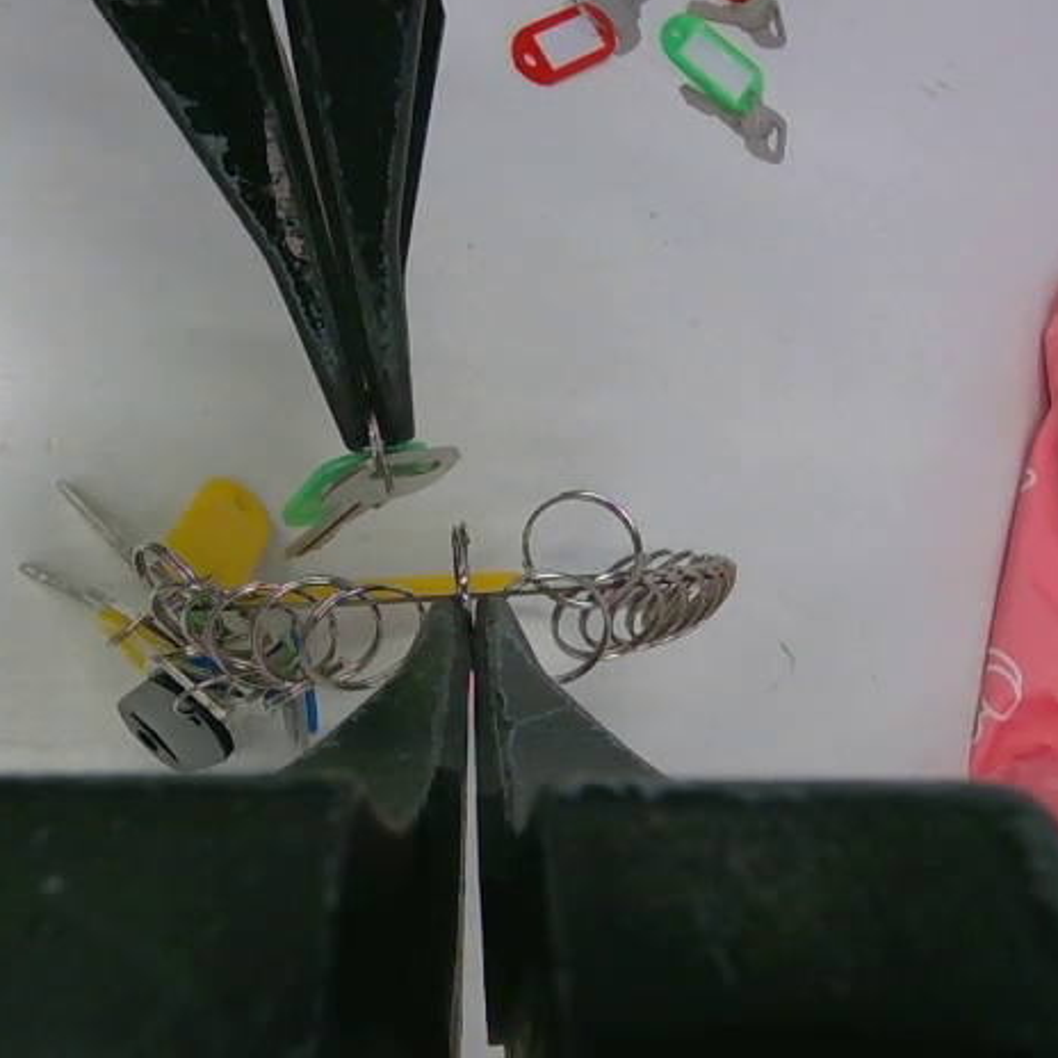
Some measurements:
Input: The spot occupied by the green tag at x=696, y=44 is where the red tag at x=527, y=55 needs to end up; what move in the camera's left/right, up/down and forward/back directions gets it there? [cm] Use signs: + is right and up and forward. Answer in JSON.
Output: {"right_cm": 6.9, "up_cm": 2.3, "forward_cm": 3.6}
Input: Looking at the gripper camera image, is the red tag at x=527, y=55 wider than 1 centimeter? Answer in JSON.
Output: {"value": true}
